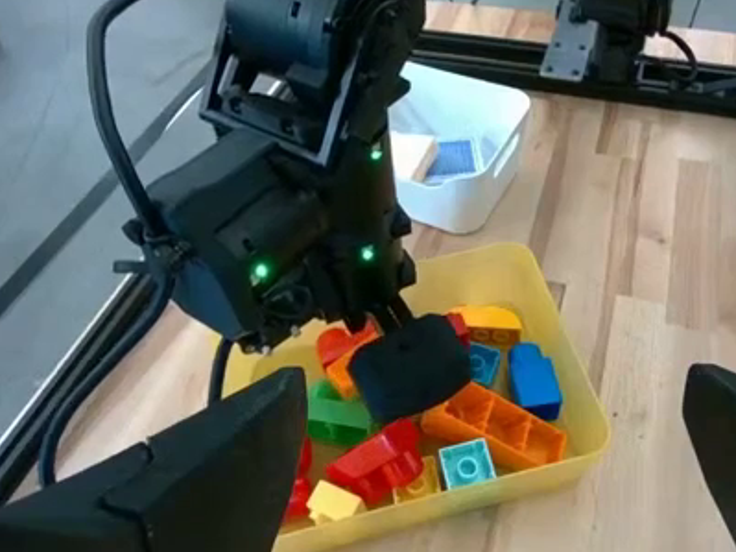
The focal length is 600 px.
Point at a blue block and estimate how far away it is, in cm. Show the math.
Location: (537, 396)
Edge pixels: (532, 344), (538, 416)
Apparent span = √((538 − 532)² + (416 − 344)²) = 72 px
Physical span ≈ 5.6 cm
Depth = focal length × physical span ÷ apparent span = 600 × 5.6 ÷ 72 = 46.7 cm
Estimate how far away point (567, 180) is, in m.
0.625
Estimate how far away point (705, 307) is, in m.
0.519
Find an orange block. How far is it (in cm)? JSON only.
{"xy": [474, 416], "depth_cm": 41.6}
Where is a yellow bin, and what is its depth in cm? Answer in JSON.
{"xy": [491, 276], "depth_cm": 50.2}
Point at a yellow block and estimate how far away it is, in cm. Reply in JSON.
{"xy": [427, 484], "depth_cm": 40.4}
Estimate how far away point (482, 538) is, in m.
0.410
